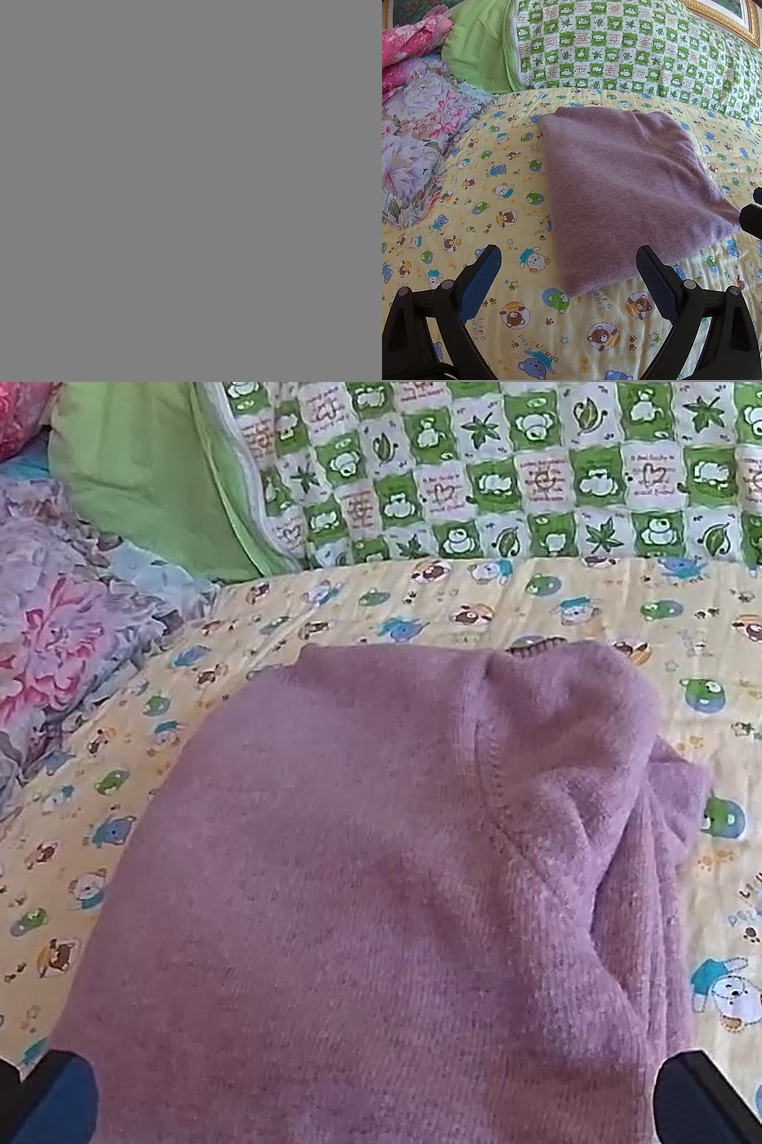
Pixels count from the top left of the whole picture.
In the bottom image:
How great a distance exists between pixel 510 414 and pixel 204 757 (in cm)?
32.7

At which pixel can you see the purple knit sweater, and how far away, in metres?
(381, 930), 0.216 metres

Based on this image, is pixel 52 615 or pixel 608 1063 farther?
pixel 52 615

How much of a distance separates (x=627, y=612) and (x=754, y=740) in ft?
0.44

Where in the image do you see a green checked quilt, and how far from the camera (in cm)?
(761,387), 33.6 cm

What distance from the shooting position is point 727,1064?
19.4cm

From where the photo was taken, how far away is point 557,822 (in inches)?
8.31

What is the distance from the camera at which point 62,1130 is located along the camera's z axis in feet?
0.27

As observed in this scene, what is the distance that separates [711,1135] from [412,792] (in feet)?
0.67

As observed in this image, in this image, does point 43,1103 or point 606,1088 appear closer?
point 43,1103

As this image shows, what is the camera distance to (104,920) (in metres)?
0.25

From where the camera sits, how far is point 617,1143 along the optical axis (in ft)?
0.42

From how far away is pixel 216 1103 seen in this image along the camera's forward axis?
17.1 centimetres

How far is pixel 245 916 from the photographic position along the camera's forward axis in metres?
0.23

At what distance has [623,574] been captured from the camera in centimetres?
43.4

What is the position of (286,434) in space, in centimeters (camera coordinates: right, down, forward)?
(-7.6, -27.4, 50.4)

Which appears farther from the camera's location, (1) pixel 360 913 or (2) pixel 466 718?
(2) pixel 466 718

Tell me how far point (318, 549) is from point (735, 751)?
40.8cm

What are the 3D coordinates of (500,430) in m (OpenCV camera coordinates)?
(0.086, -0.247, 0.444)
